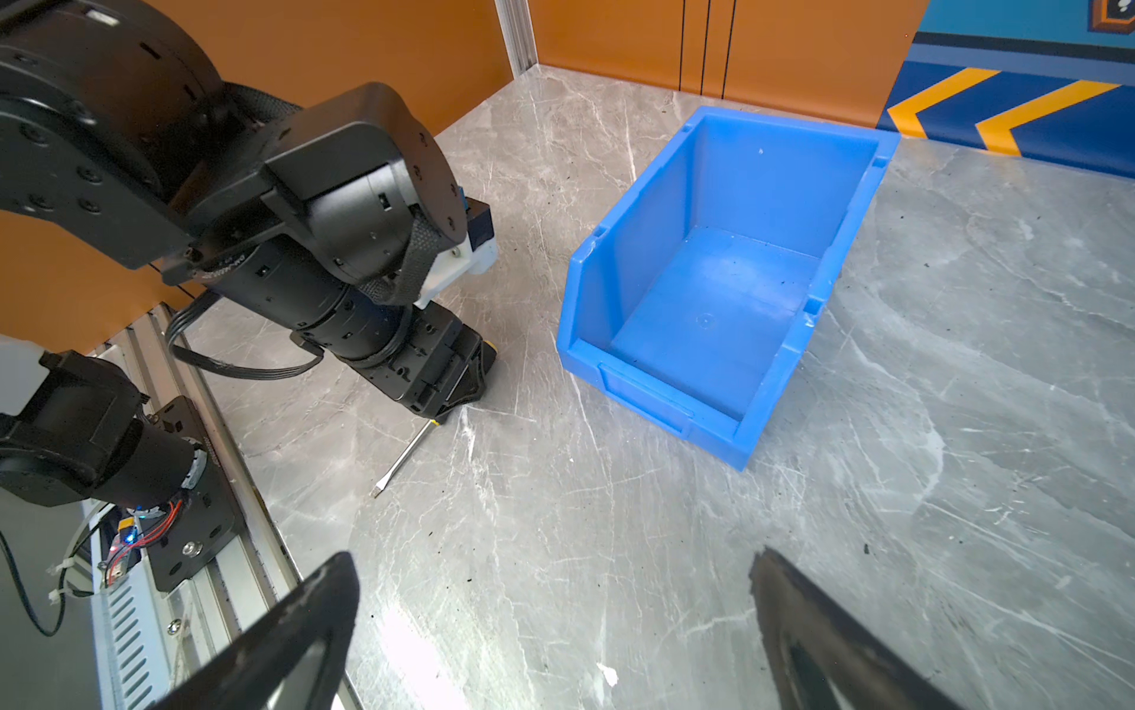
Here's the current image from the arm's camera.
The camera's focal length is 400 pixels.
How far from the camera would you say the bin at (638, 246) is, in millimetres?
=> 339 millimetres
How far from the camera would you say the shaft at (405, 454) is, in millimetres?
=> 349 millimetres
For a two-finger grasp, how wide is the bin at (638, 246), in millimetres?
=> 152 millimetres
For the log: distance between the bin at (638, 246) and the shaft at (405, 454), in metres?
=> 0.264 metres
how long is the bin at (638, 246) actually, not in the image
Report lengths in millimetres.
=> 249 millimetres
